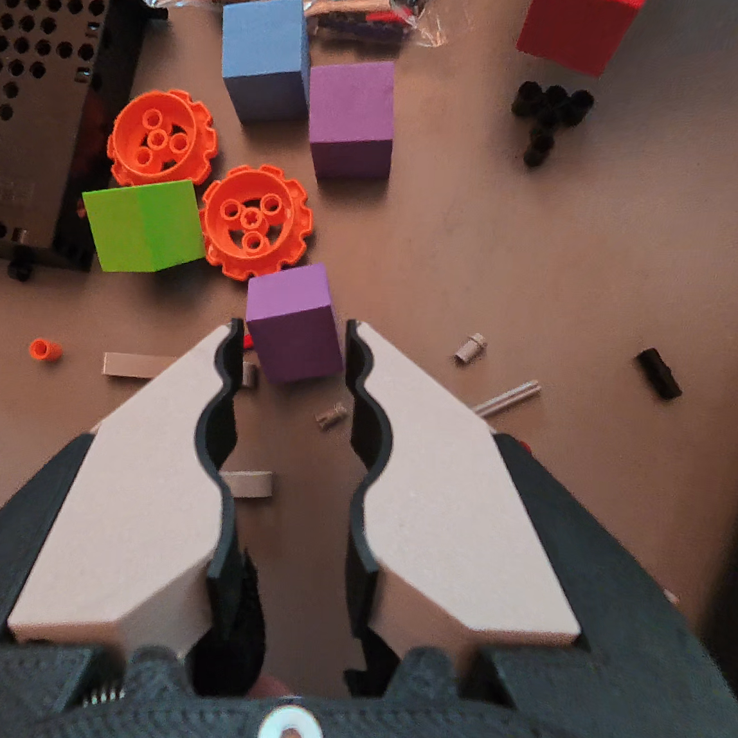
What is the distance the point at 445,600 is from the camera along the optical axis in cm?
6.7

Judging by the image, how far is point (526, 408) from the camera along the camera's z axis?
17.6cm

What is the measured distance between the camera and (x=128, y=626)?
0.058 m

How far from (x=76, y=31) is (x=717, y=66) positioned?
210 millimetres

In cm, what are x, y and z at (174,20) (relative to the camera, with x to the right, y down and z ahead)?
(-7.6, -13.2, 19.2)

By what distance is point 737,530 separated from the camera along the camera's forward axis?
172 mm

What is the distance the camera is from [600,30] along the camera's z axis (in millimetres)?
147

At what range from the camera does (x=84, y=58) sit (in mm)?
167

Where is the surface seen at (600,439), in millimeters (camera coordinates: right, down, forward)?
(70, 23, 175)

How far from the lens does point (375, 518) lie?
7.7cm

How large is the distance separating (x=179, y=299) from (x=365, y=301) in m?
0.067

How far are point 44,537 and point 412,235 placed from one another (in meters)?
0.147

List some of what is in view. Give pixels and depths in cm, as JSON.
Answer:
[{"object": "green cube", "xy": [143, 226], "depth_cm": 14.7}, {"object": "black perforated box", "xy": [21, 99], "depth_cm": 16.2}, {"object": "blue cube", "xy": [265, 56], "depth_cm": 16.3}, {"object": "purple cube", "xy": [293, 325], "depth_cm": 14.7}]

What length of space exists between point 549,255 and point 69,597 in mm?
168

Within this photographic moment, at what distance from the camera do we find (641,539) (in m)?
0.171
